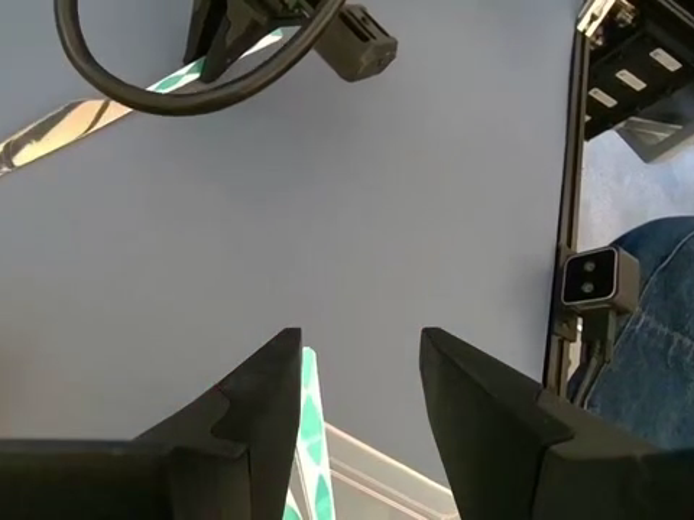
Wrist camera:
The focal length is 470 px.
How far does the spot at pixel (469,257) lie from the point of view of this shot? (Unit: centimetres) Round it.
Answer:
Depth: 36 cm.
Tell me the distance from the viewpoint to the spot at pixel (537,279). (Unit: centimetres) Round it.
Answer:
The spot at pixel (537,279) sits about 39 cm away.
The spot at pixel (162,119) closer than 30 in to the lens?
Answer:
Yes.
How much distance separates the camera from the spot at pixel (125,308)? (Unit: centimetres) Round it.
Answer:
Roughly 24 cm from the viewpoint.
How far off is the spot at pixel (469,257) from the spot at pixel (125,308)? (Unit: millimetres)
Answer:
~246 mm
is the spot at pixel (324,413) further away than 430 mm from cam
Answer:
No.
